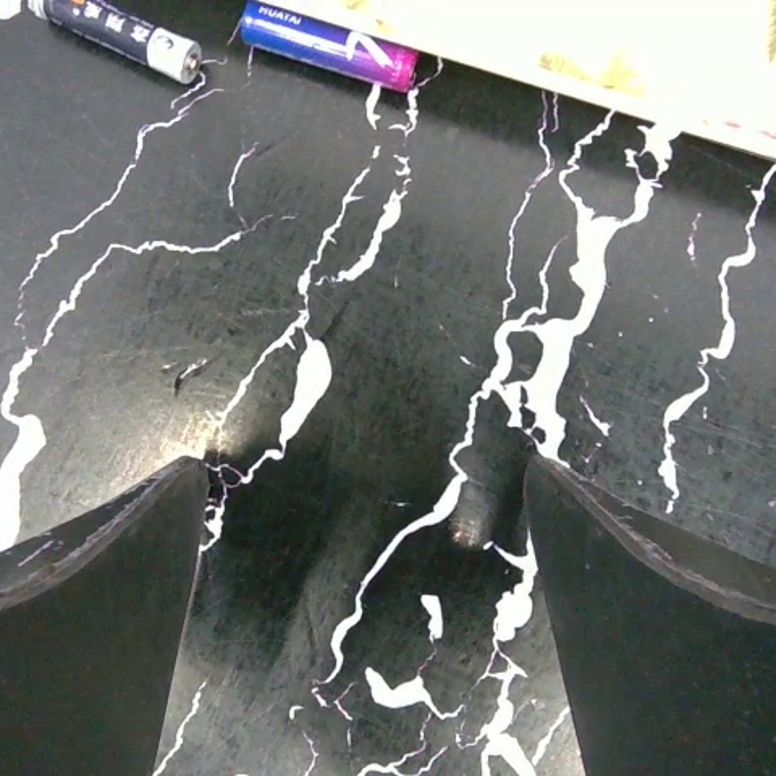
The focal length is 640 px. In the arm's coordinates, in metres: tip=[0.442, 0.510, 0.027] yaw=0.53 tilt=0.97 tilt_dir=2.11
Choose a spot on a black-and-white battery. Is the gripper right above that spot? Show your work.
Black-and-white battery: pixel (165, 52)
Where the gripper would land: (368, 476)
Error right in the image ≈ -0.047 m
Error up in the image ≈ 0.102 m
Image right, in the arm's axes = (cos(yaw), sin(yaw)) = (cos(0.53), sin(0.53)) = (0.863, 0.506)
Image up, in the arm's axes = (-sin(yaw), cos(yaw)) = (-0.506, 0.863)
Move = error right × image right + error up × image up = -0.047 × (0.863, 0.506) + 0.102 × (-0.506, 0.863) = (-0.092, 0.064) m
New position = tip + move = (0.442, 0.510) + (-0.092, 0.064) = (0.350, 0.574) m
Length of the move = √((-0.092)² + 0.064²) = 0.112 m
Lined up (within 0.02 m)? 0.112 ≥ 0.02, so no
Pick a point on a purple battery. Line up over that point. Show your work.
Purple battery: pixel (295, 36)
Where the gripper would land: (368, 476)
Error right in the image ≈ -0.016 m
Error up in the image ≈ 0.105 m
Image right, in the arm's axes = (cos(yaw), sin(yaw)) = (cos(0.53), sin(0.53)) = (0.863, 0.506)
Image up, in the arm's axes = (-sin(yaw), cos(yaw)) = (-0.506, 0.863)
Move = error right × image right + error up × image up = -0.016 × (0.863, 0.506) + 0.105 × (-0.506, 0.863) = (-0.067, 0.083) m
New position = tip + move = (0.442, 0.510) + (-0.067, 0.083) = (0.375, 0.593) m
Length of the move = √((-0.067)² + 0.083²) = 0.107 m
Lined up already (within 0.02 m)? 0.107 ≥ 0.02, so no
